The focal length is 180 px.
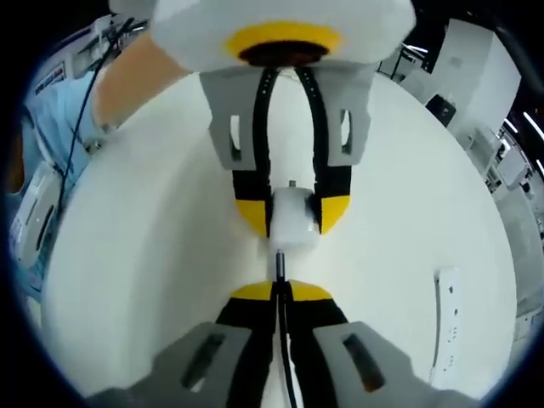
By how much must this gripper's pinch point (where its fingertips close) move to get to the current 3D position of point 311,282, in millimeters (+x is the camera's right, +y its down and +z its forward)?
(15, 9, 9)

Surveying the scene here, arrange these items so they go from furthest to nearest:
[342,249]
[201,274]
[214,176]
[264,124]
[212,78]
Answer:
[214,176]
[342,249]
[201,274]
[264,124]
[212,78]

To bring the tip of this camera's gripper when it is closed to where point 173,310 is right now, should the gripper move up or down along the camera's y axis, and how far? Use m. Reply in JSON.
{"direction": "down", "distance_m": 0.029}

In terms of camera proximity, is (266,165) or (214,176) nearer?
(266,165)

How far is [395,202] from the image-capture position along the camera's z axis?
0.199 metres

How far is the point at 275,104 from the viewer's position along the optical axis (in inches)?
12.20

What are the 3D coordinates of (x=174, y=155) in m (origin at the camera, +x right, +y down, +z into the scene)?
(-0.139, -0.067, 0.203)

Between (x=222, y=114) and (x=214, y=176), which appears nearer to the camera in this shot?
(x=222, y=114)

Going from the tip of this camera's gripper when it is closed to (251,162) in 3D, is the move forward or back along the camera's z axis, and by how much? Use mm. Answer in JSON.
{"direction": "back", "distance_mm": 25}

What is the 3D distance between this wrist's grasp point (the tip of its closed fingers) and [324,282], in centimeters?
3.0

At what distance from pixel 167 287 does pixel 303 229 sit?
0.122 meters

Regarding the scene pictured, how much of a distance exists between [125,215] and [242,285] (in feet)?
0.501

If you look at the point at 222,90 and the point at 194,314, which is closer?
the point at 222,90

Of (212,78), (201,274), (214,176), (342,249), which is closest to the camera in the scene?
(212,78)

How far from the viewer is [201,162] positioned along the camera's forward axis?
0.198m

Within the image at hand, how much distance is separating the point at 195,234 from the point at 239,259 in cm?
4.7

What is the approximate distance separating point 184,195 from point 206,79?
0.128 metres

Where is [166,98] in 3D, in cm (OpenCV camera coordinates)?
(-28.1, -26.6, 32.0)

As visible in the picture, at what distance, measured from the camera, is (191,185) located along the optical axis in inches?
6.99

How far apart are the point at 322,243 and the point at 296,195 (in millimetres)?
53

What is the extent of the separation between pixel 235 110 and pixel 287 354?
0.517 feet

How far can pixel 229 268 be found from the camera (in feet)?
0.446

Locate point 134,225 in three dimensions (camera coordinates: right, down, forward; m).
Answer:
(-0.151, 0.021, 0.141)

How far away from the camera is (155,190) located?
0.168 meters

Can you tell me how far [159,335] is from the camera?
0.091 meters

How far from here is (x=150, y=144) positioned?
0.213 m

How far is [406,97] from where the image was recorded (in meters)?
0.726
